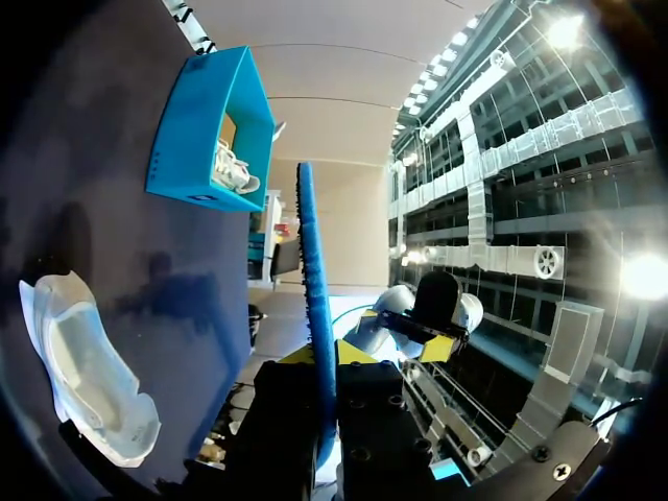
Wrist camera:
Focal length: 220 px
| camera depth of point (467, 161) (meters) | 4.4 |
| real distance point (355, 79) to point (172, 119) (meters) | 2.0 |
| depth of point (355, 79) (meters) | 1.6 |
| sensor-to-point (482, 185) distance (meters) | 4.1 |
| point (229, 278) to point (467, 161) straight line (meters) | 5.8 |
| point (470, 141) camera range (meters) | 4.1 |
